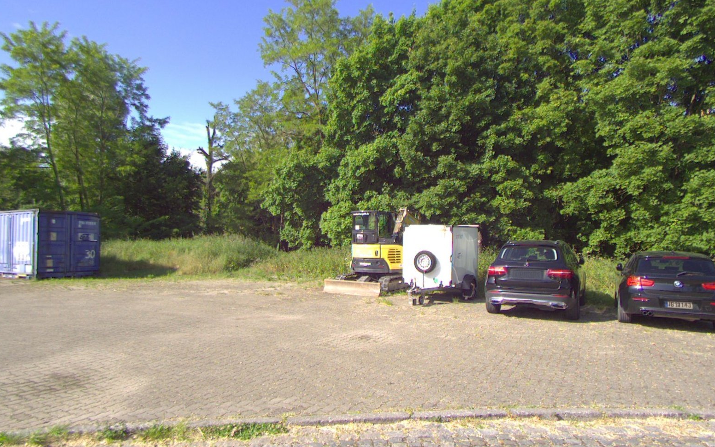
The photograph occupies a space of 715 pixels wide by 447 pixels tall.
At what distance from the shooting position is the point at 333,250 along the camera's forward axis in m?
18.7

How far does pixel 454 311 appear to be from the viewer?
9844mm

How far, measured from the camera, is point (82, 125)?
101ft

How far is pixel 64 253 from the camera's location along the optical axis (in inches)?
681

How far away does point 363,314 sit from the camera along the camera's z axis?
9.46m

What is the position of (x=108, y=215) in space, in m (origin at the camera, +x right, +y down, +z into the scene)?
(-18.80, -0.62, 33.23)

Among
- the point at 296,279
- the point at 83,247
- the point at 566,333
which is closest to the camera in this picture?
the point at 566,333

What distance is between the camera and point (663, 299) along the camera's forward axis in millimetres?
8765

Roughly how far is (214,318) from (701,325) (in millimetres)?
9282

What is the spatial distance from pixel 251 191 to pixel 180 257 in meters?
12.3

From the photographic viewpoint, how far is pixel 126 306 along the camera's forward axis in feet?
31.8

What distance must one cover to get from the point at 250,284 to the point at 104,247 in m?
12.9

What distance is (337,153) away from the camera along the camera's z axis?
2916 cm

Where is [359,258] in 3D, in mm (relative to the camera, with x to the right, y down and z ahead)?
(53, 1090, 14562)

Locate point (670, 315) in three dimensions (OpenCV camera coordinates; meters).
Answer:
(6.51, 1.85, 9.82)

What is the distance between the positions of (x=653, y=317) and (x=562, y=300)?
2.05 m

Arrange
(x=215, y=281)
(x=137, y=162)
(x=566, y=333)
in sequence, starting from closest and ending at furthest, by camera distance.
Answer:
(x=566, y=333) < (x=215, y=281) < (x=137, y=162)

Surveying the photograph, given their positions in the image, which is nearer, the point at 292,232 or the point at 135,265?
the point at 135,265

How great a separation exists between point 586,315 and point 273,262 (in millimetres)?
13358

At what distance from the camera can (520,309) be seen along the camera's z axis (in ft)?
33.7

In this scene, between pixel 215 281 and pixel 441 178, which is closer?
pixel 215 281

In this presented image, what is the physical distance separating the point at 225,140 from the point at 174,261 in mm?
15701
